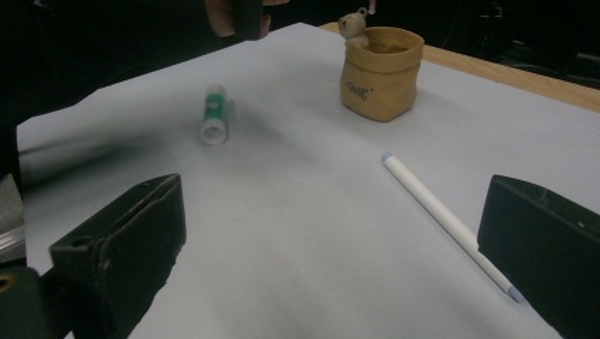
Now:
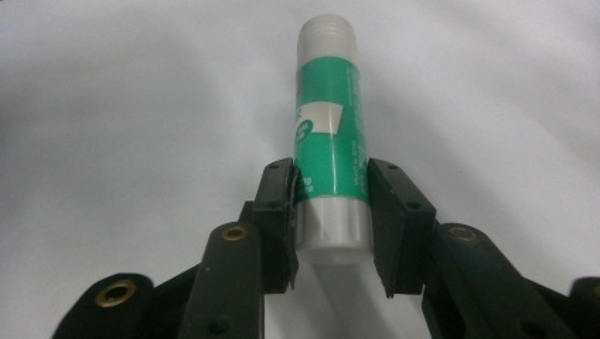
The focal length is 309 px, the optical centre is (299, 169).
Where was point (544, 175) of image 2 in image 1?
[309, 122]
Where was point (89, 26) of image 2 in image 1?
[117, 102]
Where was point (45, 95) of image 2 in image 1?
[96, 127]
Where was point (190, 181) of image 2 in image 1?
[165, 143]
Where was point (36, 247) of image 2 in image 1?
[97, 171]
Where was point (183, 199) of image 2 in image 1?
[162, 149]
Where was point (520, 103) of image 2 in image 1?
[306, 104]
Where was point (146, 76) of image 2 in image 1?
[145, 115]
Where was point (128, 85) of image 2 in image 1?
[137, 119]
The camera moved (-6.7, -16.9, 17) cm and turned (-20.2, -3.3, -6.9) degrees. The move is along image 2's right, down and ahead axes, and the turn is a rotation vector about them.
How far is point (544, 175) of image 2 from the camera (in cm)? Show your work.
Same point in image 1: (309, 122)
Lens distortion: small
Corrected for the turn = (309, 122) rotated by (20.2, 3.3, 6.9) degrees = (343, 2)
Disparity in x = 343 − 544 = -201 px
Pixels from centre = 343 − 299 = 44 px
Depth = (focal length × move right − pixels from centre × move ahead) / disparity = (309 × (-6.7) − 44 × 17) / (-201) = (-2070.3 − 748) / (-201) = -2818.3 / (-201) = 14.0 cm
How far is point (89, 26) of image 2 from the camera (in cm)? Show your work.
Same point in image 1: (117, 102)
Lens distortion: small
Corrected for the turn = (117, 102) rotated by (20.2, 3.3, 6.9) degrees = (130, -47)
Disparity in y = -47 − 26 = -73 px
Pixels from centre = -47 − 169 = -216 px
Depth = (focal length × move down − pixels from centre × move ahead) / disparity = (309 × (-16.9) − (-216) × 17) / (-73) = (-5222.1 − (-3672)) / (-73) = -1550.1 / (-73) = 21.2 cm
